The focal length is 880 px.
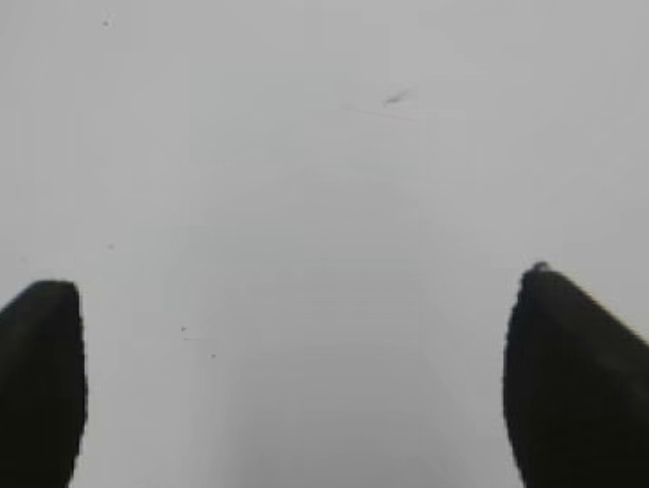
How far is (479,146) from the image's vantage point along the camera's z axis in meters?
0.25

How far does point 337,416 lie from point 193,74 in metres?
0.11

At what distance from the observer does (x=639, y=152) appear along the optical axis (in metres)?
0.25

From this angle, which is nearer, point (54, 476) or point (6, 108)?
point (54, 476)

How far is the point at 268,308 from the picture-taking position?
227 millimetres

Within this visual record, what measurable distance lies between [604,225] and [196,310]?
11.1 cm

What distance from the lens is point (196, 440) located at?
0.21 m

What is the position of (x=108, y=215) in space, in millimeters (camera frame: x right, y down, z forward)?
(-58, -8, 237)

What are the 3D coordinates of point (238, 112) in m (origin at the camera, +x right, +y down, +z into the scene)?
(-0.025, -0.038, 0.252)

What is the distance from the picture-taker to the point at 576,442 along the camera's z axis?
3.92 inches

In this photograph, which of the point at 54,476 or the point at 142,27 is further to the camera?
the point at 142,27

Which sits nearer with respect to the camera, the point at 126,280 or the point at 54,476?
the point at 54,476

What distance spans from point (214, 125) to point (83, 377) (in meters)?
0.14

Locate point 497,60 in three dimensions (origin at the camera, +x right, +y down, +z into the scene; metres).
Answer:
(0.052, -0.055, 0.264)

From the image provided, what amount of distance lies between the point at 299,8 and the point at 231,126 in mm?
48

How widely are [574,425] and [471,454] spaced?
11.8 cm

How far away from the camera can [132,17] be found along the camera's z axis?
0.27 metres

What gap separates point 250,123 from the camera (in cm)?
25.1

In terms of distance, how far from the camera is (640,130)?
0.26 meters

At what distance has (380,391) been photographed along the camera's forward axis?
219 mm

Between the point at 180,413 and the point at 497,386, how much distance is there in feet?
0.25
